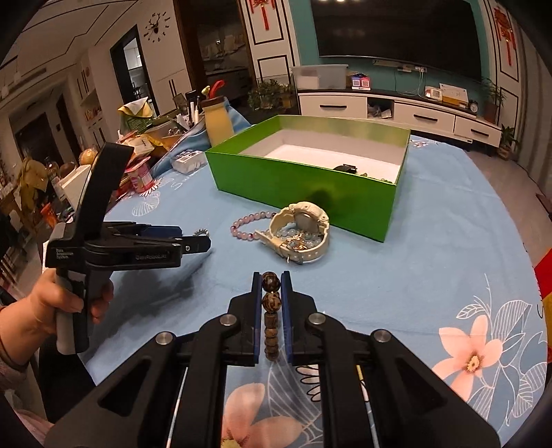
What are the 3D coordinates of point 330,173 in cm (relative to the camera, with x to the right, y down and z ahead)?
(5.7, -4.9, 19.9)

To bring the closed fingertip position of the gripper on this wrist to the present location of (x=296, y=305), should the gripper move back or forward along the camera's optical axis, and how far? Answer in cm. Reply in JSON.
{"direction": "back", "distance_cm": 4.5}

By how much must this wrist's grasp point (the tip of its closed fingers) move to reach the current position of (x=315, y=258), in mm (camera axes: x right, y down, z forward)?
(41, -3, 77)

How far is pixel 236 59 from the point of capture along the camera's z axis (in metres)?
3.097

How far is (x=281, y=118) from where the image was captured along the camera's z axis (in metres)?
0.412

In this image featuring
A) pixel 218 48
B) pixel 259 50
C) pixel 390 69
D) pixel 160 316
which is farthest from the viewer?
pixel 218 48

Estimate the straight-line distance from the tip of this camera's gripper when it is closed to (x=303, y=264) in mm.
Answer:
86

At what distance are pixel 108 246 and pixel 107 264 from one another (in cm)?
1.4

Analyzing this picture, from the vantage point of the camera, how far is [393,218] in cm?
23.4

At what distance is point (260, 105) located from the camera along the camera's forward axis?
1862mm

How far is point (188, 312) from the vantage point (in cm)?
18.4

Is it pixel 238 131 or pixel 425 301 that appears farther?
pixel 238 131

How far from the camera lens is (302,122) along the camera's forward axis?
390mm

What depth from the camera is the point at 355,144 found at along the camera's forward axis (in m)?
0.354

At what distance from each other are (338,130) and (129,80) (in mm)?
4284

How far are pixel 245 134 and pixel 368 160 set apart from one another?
0.757 ft

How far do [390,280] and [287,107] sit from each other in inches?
80.04

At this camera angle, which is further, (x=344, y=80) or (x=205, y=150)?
(x=344, y=80)

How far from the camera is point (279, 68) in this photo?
1718 millimetres

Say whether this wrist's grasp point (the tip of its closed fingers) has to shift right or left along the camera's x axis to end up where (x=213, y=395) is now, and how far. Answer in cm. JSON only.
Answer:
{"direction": "left", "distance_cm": 1.6}

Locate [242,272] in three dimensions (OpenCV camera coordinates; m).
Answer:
(-0.032, 0.050, 0.214)

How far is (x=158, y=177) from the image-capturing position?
0.460 meters

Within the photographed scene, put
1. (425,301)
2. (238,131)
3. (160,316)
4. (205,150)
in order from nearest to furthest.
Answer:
(425,301)
(160,316)
(205,150)
(238,131)

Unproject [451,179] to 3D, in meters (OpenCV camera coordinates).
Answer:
(0.321, -0.081, 0.275)

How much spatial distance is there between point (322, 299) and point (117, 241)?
0.176m

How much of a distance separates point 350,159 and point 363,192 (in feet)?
0.665

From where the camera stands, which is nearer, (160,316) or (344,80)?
(160,316)
